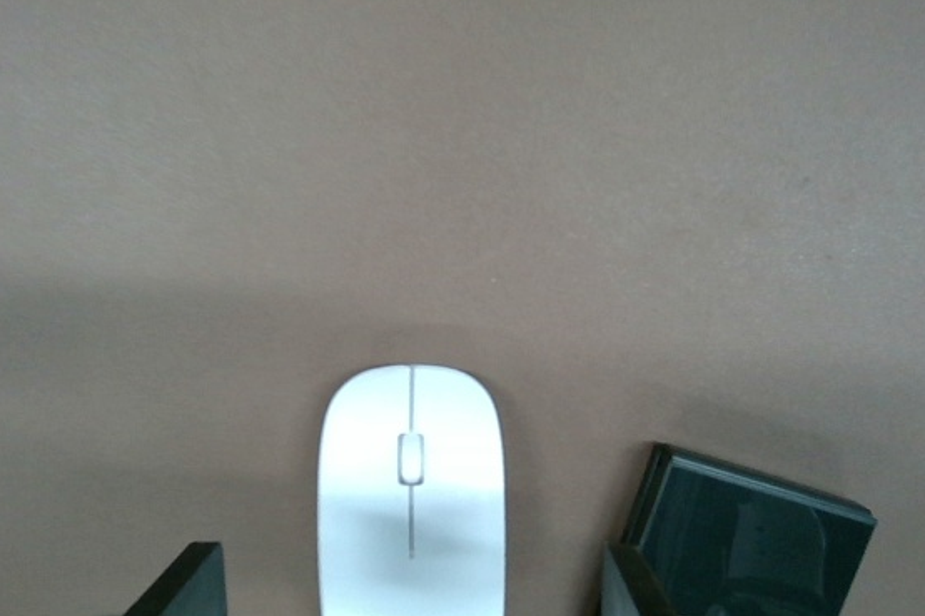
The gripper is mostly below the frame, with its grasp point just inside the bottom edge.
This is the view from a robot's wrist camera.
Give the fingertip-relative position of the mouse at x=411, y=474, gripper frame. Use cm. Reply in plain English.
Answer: Head 0.3 centimeters to the left, 2.4 centimeters up and 2.5 centimeters forward.
